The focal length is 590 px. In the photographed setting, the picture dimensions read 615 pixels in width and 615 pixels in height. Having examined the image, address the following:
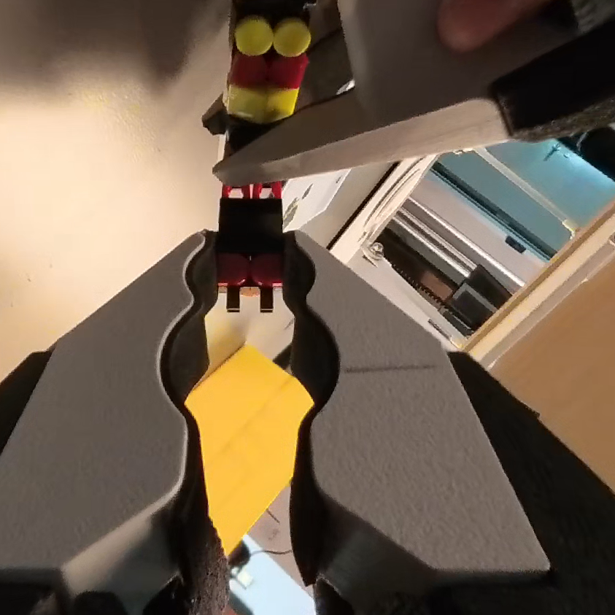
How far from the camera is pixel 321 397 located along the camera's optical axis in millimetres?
102

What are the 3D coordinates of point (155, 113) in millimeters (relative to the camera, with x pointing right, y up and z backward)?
(-39, 49, -143)

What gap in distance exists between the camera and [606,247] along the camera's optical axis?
18.59 inches

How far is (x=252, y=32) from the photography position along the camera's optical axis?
11.8 cm

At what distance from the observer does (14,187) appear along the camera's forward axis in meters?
0.119

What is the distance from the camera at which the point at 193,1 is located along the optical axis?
125mm

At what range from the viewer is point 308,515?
0.078 meters

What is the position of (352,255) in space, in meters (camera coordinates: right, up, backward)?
(0.044, 0.058, -0.651)

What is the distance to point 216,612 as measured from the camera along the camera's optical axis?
131mm

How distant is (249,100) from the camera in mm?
131

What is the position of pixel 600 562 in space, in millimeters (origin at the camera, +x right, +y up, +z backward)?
(31, -28, -69)

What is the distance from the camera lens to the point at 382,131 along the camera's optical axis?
11.7cm
